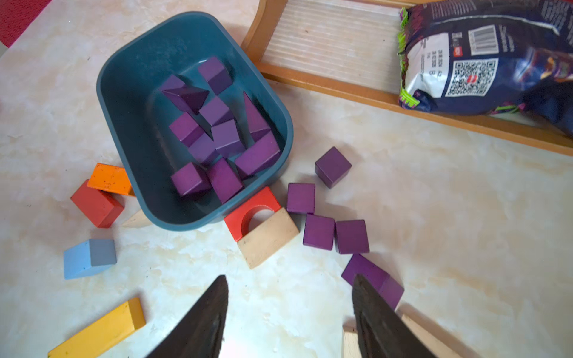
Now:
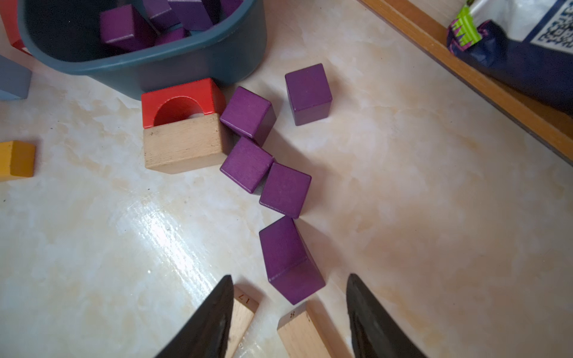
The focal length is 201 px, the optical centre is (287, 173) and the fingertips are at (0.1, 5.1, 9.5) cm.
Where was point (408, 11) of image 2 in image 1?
[368, 94]
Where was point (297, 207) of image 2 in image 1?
[365, 244]
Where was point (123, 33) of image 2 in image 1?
[194, 183]
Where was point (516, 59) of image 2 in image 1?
[442, 105]
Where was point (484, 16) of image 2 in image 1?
[414, 88]
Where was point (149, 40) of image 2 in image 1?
[206, 177]
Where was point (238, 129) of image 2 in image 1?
[302, 211]
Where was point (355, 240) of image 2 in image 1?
[406, 247]
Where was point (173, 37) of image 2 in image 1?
[221, 168]
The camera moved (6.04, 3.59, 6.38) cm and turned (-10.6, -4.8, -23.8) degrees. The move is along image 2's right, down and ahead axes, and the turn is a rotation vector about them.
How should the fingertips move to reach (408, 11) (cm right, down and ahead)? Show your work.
Same point in image 1: (368, 94)
Lens distortion: small
Corrected for the turn = (368, 94) rotated by (10.6, 4.8, 23.8) degrees = (432, 94)
Shift in y = 94 − 11 = 83 px
Pixels from centre = 94 − 173 = -79 px
Depth = (focal length × move down − pixels from centre × move ahead) ÷ shift = (201 × 3.59 − (-79) × 6.38) ÷ 83 = (721.59 − (-504.02)) ÷ 83 = 1225.61 ÷ 83 = 14.8 cm
Right of the camera ≈ 9.0 cm
Down from the camera ≈ -11.1 cm
Offset = (right, down, depth) − fingertips = (9.0, -11.1, 14.8) − (0.1, 5.1, 9.5) = (8.9, -16.2, 5.3) cm
Between the fingers? no
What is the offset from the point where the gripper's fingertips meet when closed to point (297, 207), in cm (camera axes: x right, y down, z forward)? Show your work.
Same point in image 1: (365, 244)
Lens distortion: small
Corrected for the turn = (365, 244) rotated by (10.6, 4.8, 23.8) degrees = (352, 234)
Shift in x = 352 − 297 = 55 px
Pixels from centre = 352 − 287 = 65 px
Depth = (focal length × move right − pixels from centre × move ahead) ÷ shift = (201 × 6.04 − 65 × 6.38) ÷ 55 = (1214.04 − 414.7) ÷ 55 = 799.34 ÷ 55 = 14.5 cm
Right of the camera ≈ 0.7 cm
Down from the camera ≈ 2.3 cm
Offset = (right, down, depth) − fingertips = (0.7, 2.3, 14.5) − (0.1, 5.1, 9.5) = (0.6, -2.8, 5.0) cm
Between the fingers? no
